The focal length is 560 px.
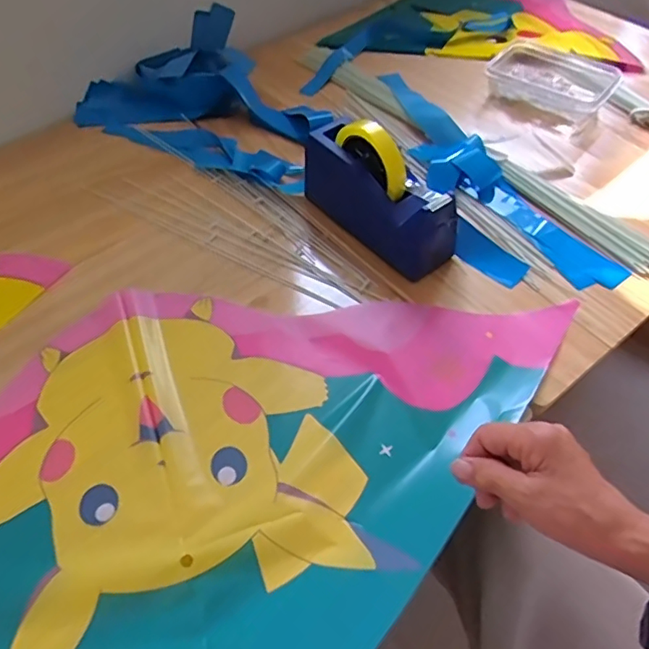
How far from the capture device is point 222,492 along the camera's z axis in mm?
494

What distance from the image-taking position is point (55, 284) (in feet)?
2.13

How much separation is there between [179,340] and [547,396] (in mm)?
378

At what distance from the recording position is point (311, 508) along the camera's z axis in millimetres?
483

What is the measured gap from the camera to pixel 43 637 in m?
0.42

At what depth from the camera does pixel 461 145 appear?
0.75 metres

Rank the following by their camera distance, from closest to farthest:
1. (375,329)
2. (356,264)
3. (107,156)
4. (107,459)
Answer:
(107,459), (375,329), (356,264), (107,156)

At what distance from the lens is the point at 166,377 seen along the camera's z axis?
565 mm

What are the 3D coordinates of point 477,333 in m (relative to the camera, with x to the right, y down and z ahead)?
(0.164, 0.010, 0.598)

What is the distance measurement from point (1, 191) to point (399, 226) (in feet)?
1.74

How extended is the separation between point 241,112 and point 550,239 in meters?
0.48

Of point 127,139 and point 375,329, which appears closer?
point 375,329

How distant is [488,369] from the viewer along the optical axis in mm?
574

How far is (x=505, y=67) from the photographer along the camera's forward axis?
850 millimetres

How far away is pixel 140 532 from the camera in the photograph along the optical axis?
476mm

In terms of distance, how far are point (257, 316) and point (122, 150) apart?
0.37 meters

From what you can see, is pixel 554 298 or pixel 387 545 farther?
pixel 554 298

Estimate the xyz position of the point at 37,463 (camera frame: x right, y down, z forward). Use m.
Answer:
(-0.267, 0.129, 0.520)

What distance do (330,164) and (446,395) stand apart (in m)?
0.29

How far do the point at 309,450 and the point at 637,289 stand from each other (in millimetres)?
411

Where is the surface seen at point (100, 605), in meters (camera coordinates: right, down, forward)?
(-0.176, 0.221, 0.440)

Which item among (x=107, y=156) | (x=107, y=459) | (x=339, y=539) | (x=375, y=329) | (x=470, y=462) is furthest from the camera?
(x=107, y=156)

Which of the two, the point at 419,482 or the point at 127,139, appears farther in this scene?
the point at 127,139
